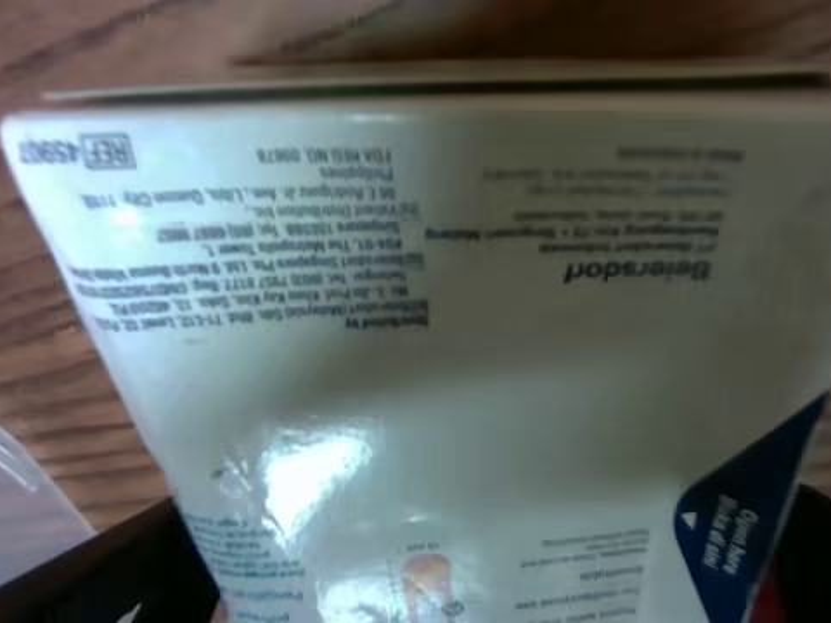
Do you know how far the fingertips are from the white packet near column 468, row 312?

The distance separating the white packet near column 468, row 312 from the fingertips is 5.2 cm.

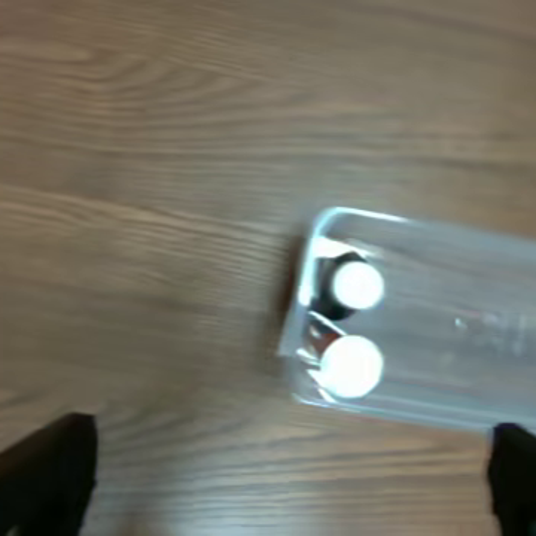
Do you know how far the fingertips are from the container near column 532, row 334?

The distance separating the container near column 532, row 334 from the fingertips is 40.4 cm.

